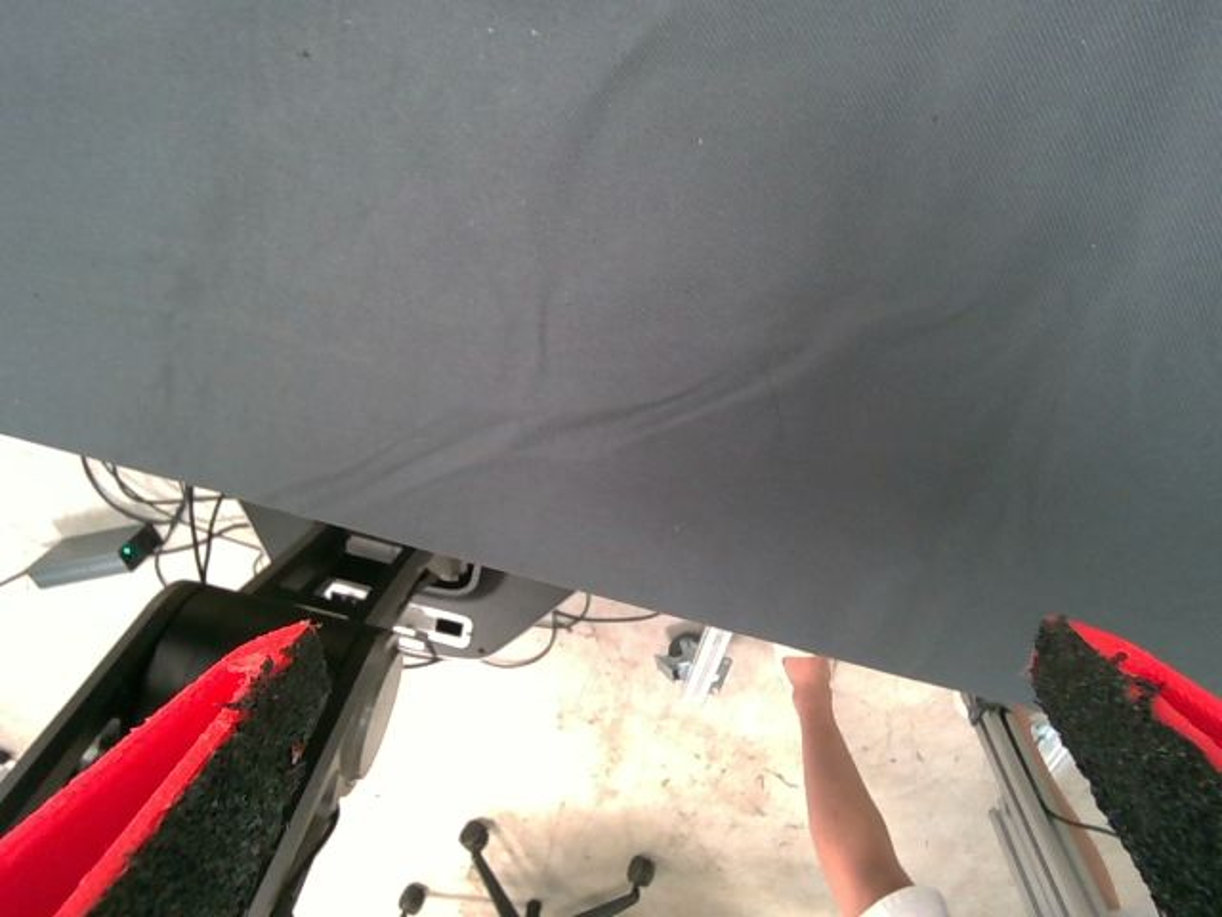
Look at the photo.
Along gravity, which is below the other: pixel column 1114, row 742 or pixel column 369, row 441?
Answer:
pixel column 369, row 441
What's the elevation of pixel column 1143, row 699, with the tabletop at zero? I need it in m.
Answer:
0.156
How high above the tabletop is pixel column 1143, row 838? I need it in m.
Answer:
0.164
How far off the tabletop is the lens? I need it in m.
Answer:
0.214
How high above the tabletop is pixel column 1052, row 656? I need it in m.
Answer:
0.143
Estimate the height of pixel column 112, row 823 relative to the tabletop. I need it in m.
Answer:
0.177
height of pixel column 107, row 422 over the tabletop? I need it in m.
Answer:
0.000
